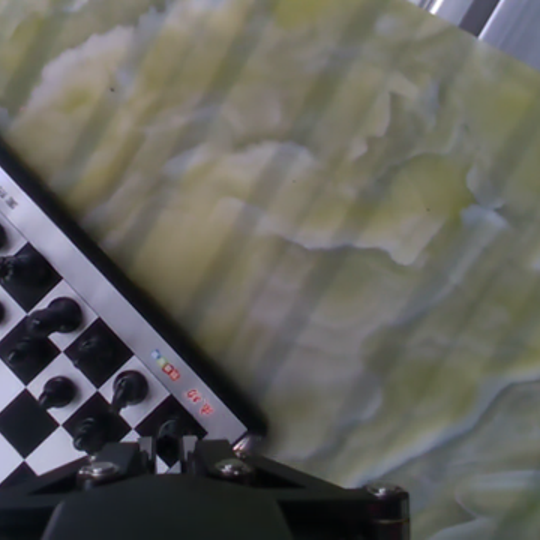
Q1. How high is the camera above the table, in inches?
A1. 12

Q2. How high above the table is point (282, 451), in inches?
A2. 0

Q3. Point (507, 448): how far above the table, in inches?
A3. 0

